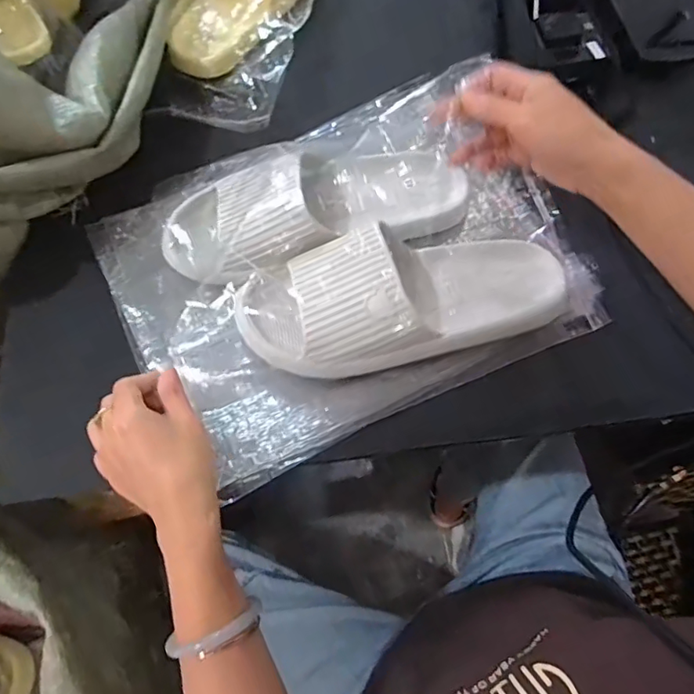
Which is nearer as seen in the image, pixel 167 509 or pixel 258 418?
pixel 167 509

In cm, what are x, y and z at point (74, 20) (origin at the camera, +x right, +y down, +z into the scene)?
(-29.0, -34.7, 56.3)

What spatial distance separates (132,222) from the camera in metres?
0.520

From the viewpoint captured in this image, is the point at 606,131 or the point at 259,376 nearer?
the point at 606,131

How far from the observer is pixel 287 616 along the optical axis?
0.601 metres

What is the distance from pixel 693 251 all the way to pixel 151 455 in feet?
1.261

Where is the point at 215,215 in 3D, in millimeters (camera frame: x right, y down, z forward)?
(-117, -118, 474)

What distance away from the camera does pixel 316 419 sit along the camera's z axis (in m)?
0.437

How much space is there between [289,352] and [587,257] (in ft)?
0.952

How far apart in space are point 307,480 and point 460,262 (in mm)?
800

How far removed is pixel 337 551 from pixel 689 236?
3.213ft

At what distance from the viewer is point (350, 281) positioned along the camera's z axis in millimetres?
424

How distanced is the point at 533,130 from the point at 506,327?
156 millimetres

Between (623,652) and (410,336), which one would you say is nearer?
(623,652)

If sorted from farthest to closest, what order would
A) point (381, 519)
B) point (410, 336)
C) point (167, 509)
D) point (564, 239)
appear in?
point (381, 519) → point (564, 239) → point (410, 336) → point (167, 509)

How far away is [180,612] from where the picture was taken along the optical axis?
348 millimetres

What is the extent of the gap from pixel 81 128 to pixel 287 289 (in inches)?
8.60

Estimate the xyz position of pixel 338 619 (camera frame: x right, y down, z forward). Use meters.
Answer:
(-0.009, 0.311, 0.603)

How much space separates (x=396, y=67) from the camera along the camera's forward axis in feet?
2.320

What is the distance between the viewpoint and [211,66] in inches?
23.57

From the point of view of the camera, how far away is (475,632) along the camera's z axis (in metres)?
0.381

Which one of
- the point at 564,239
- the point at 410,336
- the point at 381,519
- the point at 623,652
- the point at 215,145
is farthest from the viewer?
the point at 381,519

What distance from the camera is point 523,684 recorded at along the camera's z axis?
291 millimetres
